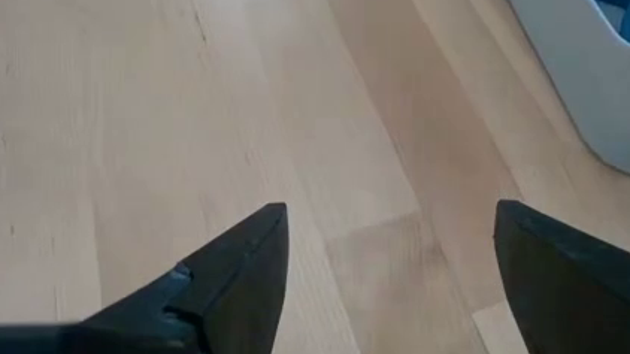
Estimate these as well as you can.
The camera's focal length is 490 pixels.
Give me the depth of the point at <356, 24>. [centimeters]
27.1 cm
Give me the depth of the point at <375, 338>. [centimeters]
19.5 cm
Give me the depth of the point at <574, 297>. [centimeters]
7.4 cm
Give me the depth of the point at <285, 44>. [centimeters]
26.6 cm
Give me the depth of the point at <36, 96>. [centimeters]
25.2 cm
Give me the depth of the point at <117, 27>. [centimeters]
27.4 cm
